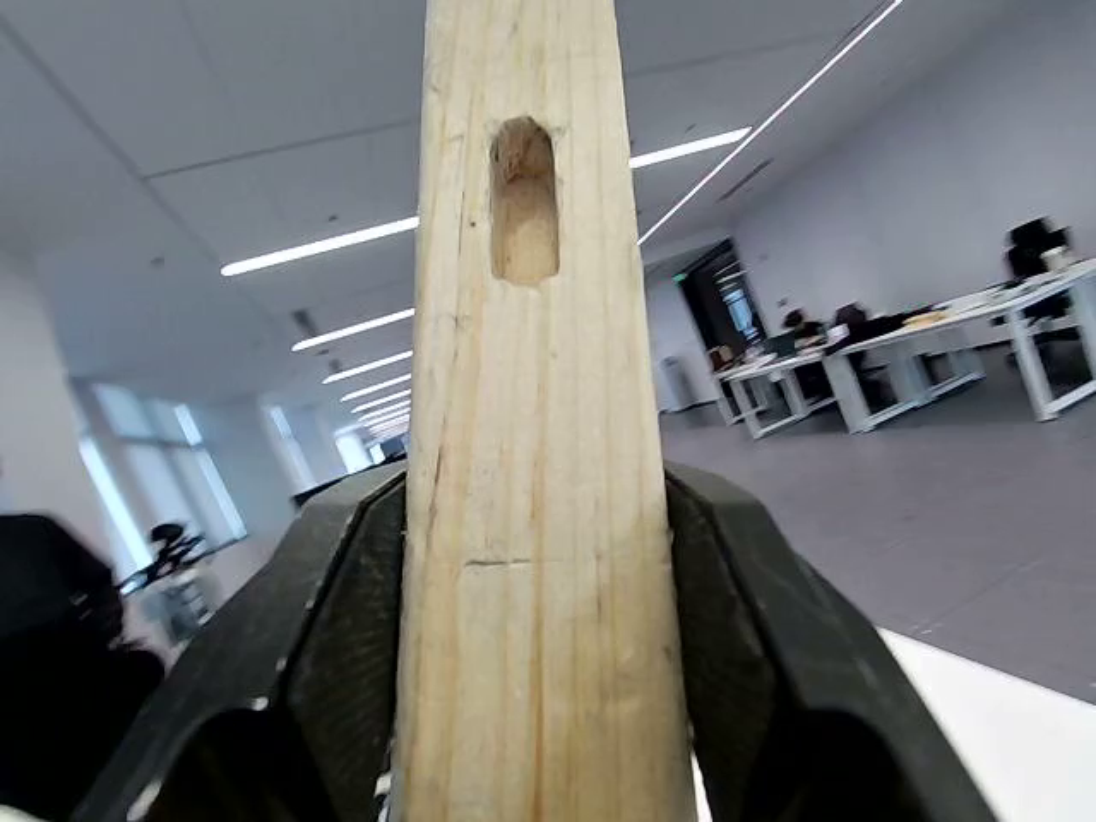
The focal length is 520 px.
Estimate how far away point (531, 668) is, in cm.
6.8
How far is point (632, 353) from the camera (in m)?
0.085
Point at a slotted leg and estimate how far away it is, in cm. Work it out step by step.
Pixel: (531, 341)
Edges: (411, 411), (656, 411)
Span in pixels = 656 − 411 = 245 px
Physical span ≈ 3.9 cm
Distance from the camera = focal length × physical span / span in pixels = 520 × 3.9 / 245 = 8.3 cm
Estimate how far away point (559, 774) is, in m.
0.065
